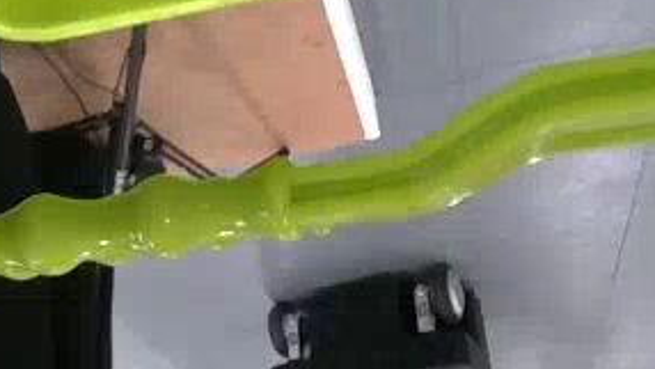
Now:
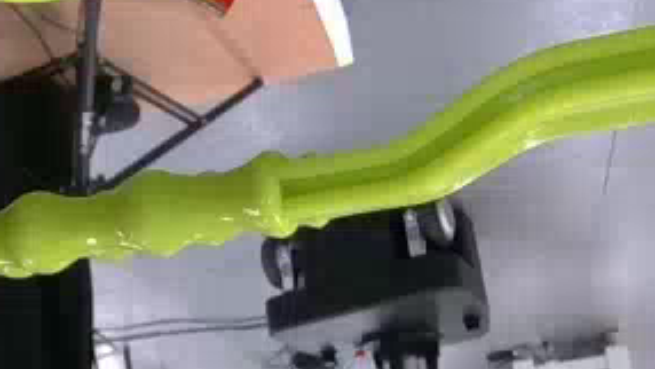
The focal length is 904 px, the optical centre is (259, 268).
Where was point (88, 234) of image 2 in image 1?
moved
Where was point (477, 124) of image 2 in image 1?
moved
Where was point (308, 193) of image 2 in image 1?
moved
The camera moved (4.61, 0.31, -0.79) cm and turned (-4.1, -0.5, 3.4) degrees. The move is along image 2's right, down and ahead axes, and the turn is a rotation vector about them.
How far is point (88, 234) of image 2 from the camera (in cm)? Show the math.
Same point in image 1: it moved, so can't triangulate
Estimated depth ≈ 16.2 cm
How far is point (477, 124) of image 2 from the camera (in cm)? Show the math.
Same point in image 1: it moved, so can't triangulate
Estimated depth ≈ 17.3 cm
